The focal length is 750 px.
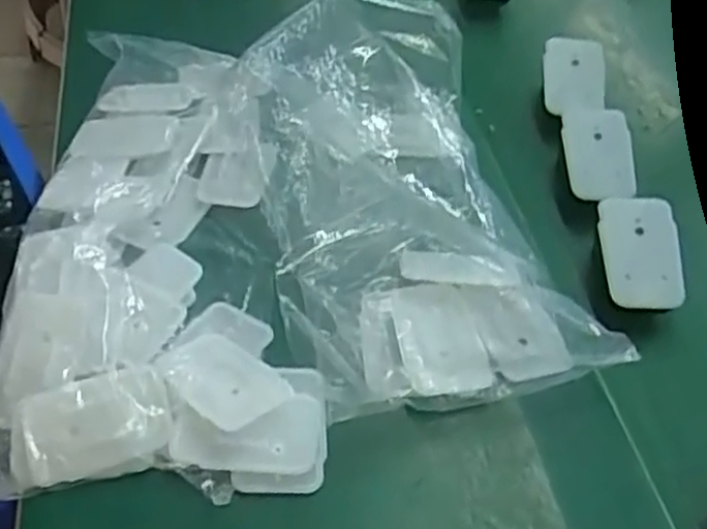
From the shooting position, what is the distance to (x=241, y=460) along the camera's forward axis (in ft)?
1.155

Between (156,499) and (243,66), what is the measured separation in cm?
24.9

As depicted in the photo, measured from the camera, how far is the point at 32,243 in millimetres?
422

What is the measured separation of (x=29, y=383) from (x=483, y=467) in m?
0.228

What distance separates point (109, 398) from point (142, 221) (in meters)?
0.125

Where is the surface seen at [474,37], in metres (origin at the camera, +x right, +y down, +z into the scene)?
(0.101, -0.189, 0.624)

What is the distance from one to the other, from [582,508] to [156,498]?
0.202 meters

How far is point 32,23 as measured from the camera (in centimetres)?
150.7

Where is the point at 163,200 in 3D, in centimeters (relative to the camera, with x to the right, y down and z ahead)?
(-11.7, -3.9, 46.3)

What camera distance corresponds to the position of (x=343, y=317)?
16.41 inches

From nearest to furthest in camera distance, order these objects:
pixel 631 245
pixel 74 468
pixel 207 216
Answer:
pixel 74 468
pixel 631 245
pixel 207 216

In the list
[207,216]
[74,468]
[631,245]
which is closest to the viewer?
[74,468]

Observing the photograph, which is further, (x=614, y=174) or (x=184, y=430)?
(x=614, y=174)

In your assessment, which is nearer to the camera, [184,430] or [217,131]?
[184,430]

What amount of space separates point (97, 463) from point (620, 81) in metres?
0.435

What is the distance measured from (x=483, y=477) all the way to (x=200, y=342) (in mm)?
162

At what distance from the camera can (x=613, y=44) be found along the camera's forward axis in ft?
1.887

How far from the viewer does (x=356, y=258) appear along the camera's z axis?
0.437m

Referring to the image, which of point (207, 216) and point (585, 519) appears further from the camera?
point (207, 216)

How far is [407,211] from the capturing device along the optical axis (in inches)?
17.53

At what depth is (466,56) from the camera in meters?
0.627

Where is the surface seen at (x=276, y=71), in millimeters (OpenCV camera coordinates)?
(-46, -116, 451)

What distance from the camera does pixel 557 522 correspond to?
34.6cm
